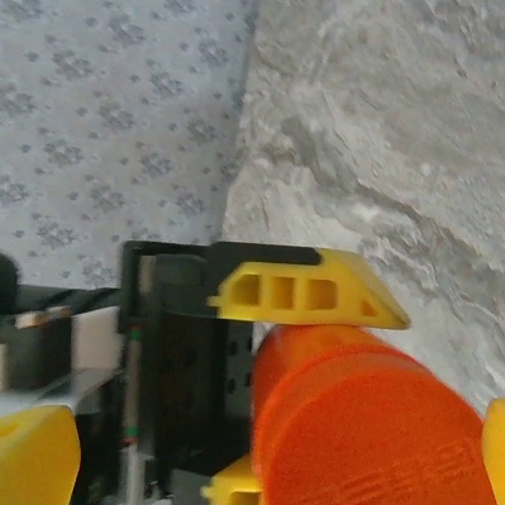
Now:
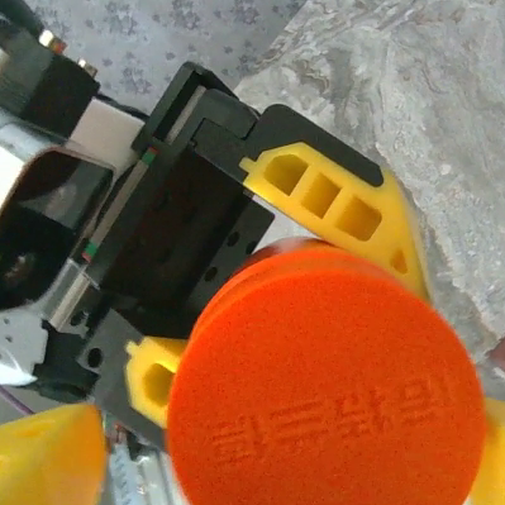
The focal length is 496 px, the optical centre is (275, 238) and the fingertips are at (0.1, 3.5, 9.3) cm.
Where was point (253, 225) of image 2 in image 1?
[243, 329]
